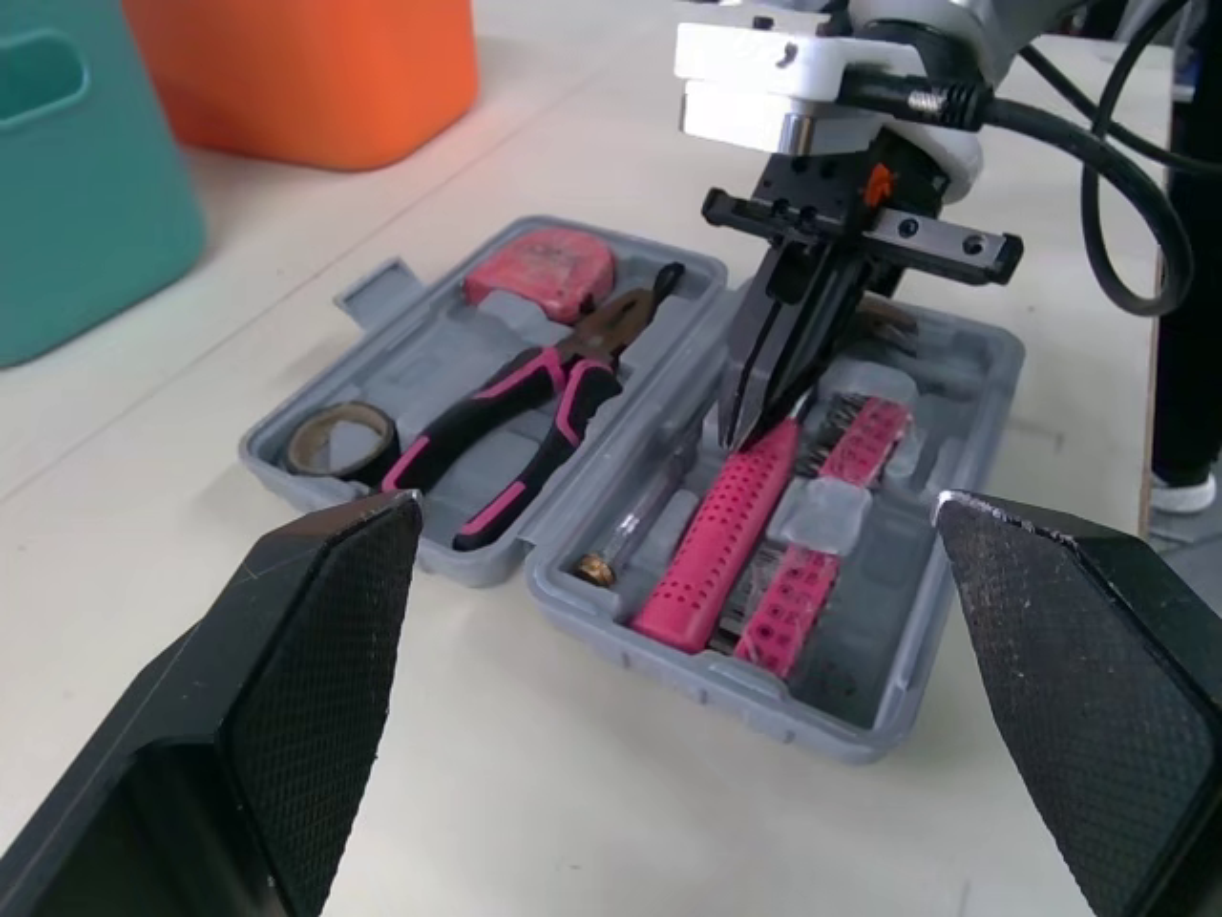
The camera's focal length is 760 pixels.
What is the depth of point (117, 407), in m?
0.335
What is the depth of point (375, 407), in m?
0.307
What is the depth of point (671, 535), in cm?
25.2
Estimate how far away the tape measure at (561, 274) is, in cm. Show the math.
True span ≈ 6.3 cm
Opposite edges: (486, 258), (613, 286)
Span in pixels = sqrt((613 - 486)^2 + (286 - 258)^2) = 130 px
Distance = focal length * true span / span in pixels = 760 * 6.3 / 130 = 36.8 cm
